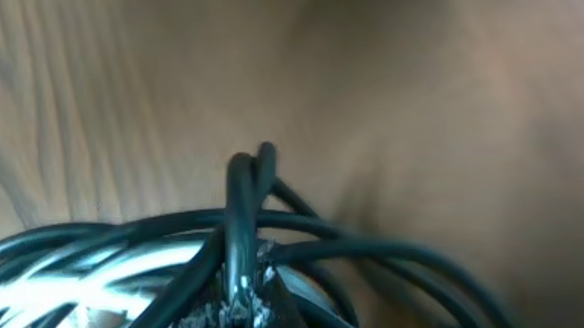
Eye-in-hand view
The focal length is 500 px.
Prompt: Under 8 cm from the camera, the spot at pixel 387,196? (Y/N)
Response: N

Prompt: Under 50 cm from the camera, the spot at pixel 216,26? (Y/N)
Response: Y

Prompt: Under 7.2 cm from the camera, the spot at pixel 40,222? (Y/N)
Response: N

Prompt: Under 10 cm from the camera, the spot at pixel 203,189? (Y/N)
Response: N

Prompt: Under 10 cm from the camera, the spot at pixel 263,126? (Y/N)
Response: N

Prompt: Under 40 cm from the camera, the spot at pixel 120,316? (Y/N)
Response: Y

